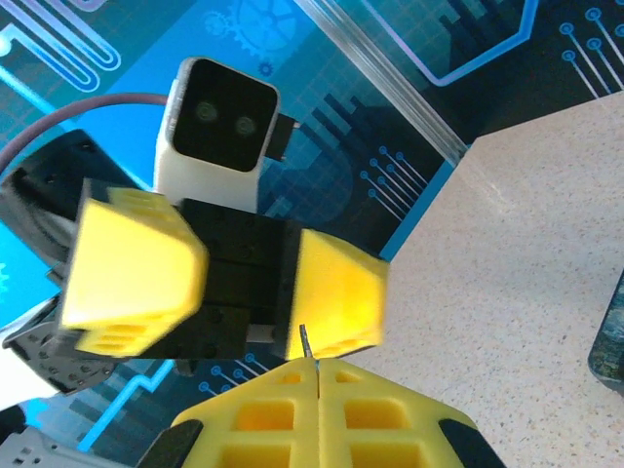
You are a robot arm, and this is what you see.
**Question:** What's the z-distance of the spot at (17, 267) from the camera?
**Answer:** 626 millimetres.

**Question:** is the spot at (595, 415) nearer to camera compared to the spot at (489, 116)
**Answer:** Yes.

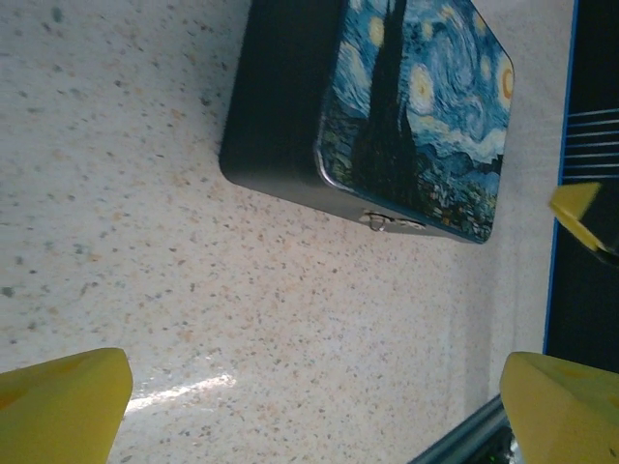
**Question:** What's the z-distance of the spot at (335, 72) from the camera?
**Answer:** 141 millimetres.

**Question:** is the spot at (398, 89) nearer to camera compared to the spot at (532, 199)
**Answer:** Yes.

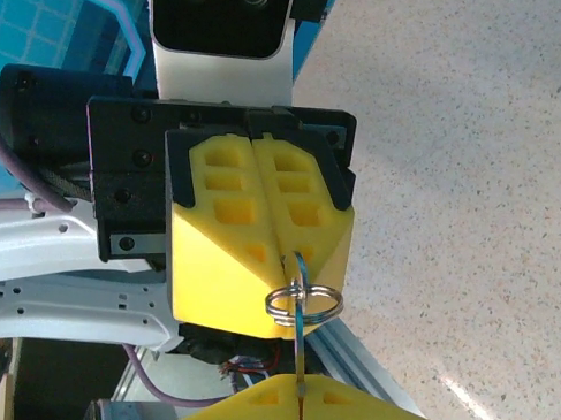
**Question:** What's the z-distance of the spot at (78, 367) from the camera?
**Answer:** 2011 millimetres.

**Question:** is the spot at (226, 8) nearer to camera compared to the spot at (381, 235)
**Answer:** Yes.

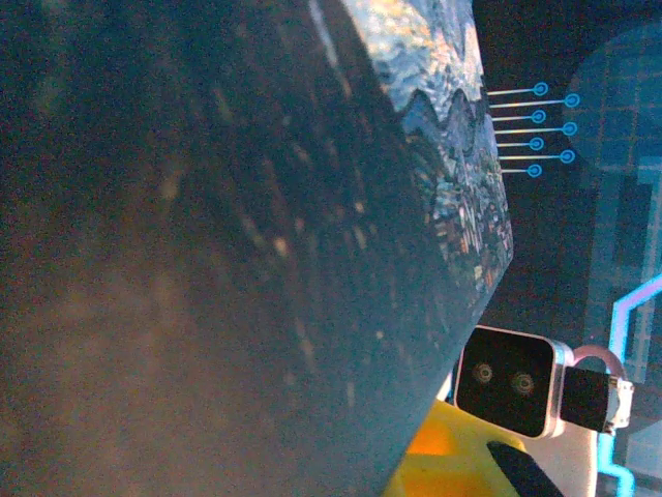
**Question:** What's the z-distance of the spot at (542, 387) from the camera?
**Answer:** 168 millimetres.

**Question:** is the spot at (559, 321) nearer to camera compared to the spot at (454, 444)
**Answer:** No.

